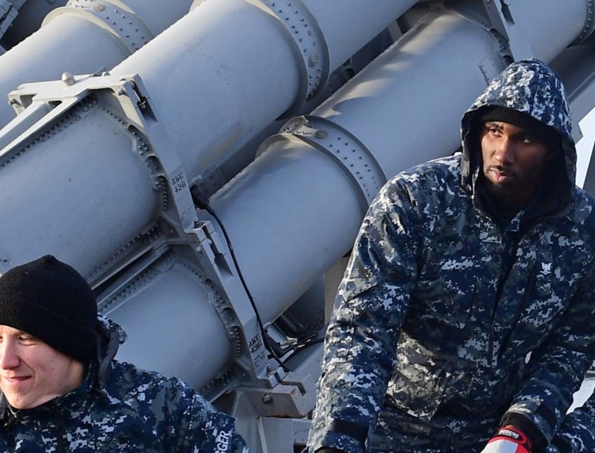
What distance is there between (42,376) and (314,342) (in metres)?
4.65

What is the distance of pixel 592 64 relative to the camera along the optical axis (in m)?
9.67

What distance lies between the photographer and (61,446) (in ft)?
11.1

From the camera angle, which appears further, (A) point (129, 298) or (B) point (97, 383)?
(A) point (129, 298)

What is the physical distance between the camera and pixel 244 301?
7078mm

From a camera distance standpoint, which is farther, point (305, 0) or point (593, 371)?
point (593, 371)

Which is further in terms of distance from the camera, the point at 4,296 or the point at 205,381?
the point at 205,381

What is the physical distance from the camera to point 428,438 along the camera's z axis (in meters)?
4.41

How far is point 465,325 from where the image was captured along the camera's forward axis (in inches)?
170

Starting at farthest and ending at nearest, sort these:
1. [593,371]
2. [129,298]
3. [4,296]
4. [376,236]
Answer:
1. [593,371]
2. [129,298]
3. [376,236]
4. [4,296]

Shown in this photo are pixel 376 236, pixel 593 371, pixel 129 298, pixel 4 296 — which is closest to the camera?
pixel 4 296

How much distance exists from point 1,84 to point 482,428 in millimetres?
3775

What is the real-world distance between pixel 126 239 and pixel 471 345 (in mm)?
2758

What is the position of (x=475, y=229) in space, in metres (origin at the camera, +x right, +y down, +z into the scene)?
(0.46, 0.01, 4.31)

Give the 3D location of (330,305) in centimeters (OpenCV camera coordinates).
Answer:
(15, 36, 754)

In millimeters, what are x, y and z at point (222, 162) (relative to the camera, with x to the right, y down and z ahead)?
(-344, -295, 7500)

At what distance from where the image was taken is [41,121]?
6686 mm

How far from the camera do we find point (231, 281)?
7.04 metres

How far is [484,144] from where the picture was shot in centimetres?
428

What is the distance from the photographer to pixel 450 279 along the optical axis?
4.29m

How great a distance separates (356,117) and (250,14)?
2.54 ft

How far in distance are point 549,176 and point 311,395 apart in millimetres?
3236

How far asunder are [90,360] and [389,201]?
1221 mm
